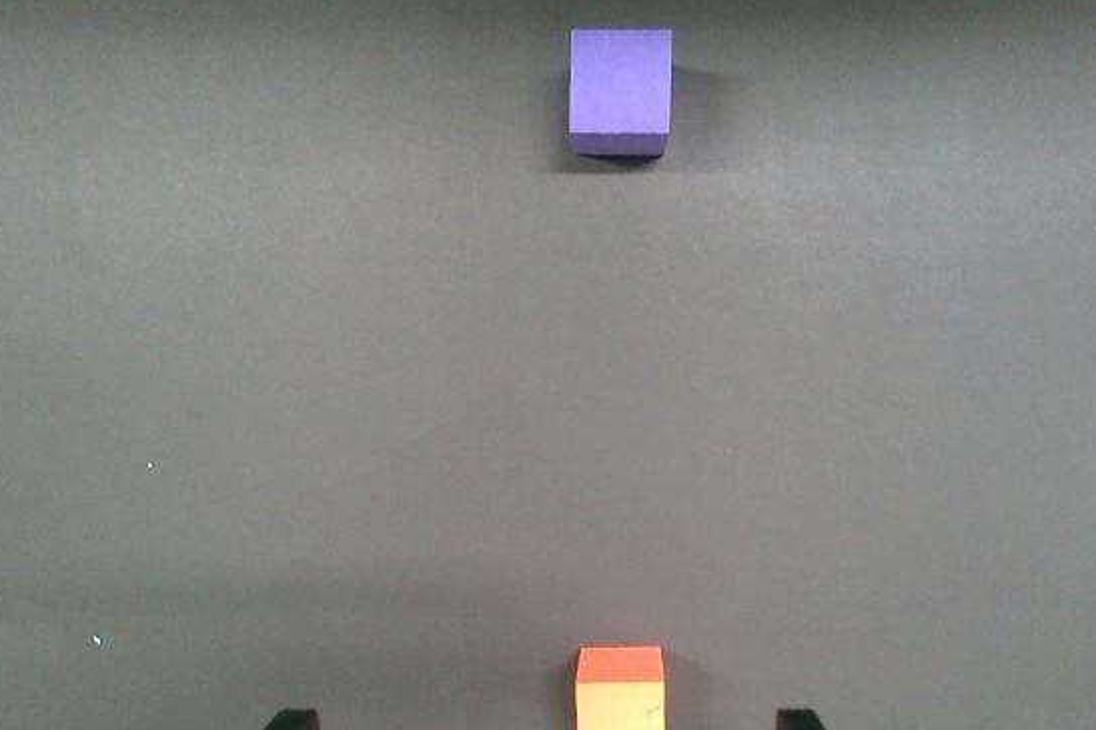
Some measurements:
Q1. Suppose the image is rotated 180 degrees. Which of the purple block near 622,67 or the orange block near 622,678 would end up nearer the top edge?
A1. the orange block

Q2. A curtain is raised over the photo from its bottom edge. Which of the orange block near 622,678 or the purple block near 622,67 gets covered first?
A2. the orange block

